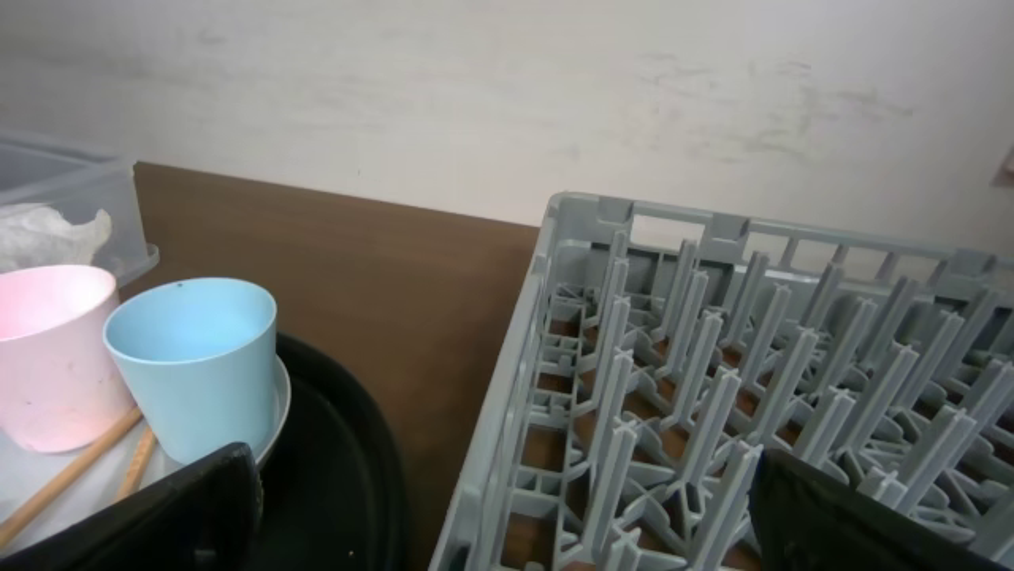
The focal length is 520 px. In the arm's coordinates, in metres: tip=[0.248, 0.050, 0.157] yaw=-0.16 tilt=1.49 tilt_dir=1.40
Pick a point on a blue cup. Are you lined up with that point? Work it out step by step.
Blue cup: at (192, 332)
Going straight down, the gripper lands: below the picture
Error right in the picture ≈ -0.178 m
Error up in the picture ≈ 0.185 m
Picture right, in the arm's axes = (cos(yaw), sin(yaw)) = (cos(-0.16), sin(-0.16)) = (0.987, -0.159)
Picture up, in the arm's axes = (-sin(yaw), cos(yaw)) = (0.159, 0.987)
Move = error right * picture right + error up * picture up = -0.178 * (0.987, -0.159) + 0.185 * (0.159, 0.987) = (-0.146, 0.211) m
Goal = tip + move = (0.248, 0.050) + (-0.146, 0.211) = (0.102, 0.261) m
Distance to move = sqrt((-0.146)^2 + 0.211^2) = 0.257 m
Lined up (within 0.02 m)? 0.257 >= 0.02, so no
